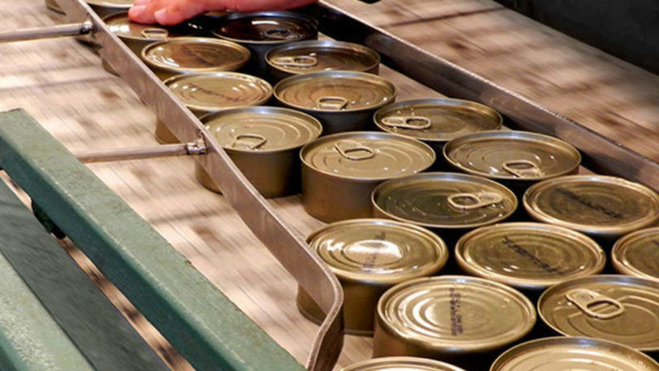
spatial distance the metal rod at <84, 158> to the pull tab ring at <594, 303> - 0.339 m.
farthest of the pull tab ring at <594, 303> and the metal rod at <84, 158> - The metal rod.
